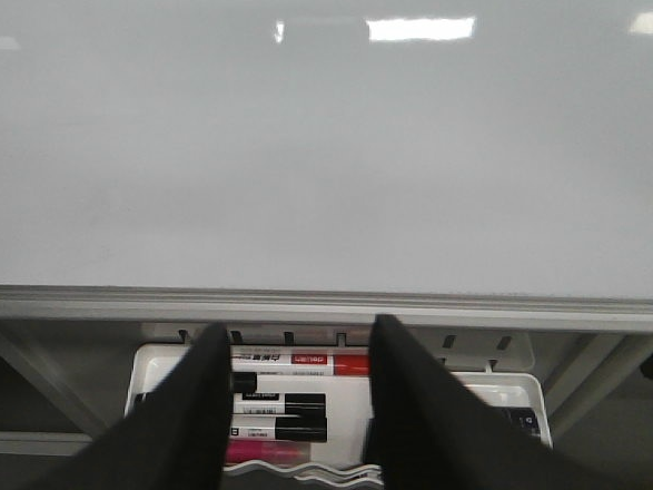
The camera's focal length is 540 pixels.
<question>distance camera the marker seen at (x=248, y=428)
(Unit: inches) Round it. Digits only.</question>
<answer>16</answer>
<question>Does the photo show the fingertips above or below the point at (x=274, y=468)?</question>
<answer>above</answer>
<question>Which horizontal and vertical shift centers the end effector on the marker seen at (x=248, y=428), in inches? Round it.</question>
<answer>1 left and 9 down</answer>
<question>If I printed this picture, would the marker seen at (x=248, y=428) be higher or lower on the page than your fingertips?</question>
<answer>lower</answer>
